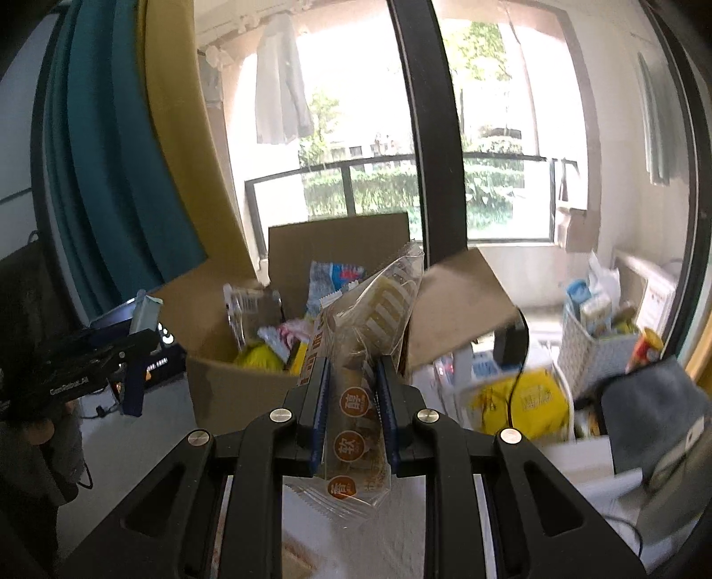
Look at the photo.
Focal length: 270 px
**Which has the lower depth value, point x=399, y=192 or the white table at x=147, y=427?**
The white table at x=147, y=427

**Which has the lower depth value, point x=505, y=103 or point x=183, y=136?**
Point x=183, y=136

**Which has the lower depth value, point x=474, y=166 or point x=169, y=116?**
Point x=169, y=116

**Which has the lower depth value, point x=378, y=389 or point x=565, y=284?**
Point x=378, y=389

